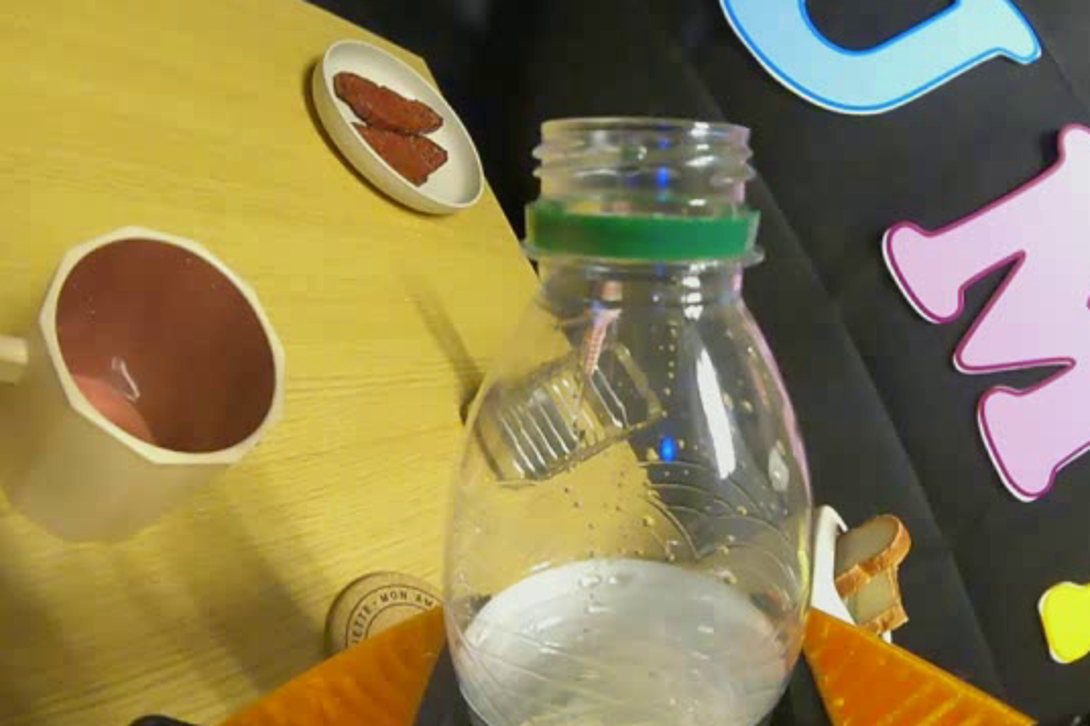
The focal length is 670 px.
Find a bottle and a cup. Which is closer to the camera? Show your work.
Bottle: at (629, 543), depth ≈ 8.8 cm
Cup: at (133, 446), depth ≈ 13.7 cm
Compare the depths: 8.8 < 13.7
Closer to the camera: bottle
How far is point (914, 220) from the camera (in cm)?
58.9
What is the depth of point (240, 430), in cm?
17.7
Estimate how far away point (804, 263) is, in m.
0.624
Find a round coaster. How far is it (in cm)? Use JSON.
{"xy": [385, 598], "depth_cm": 27.8}
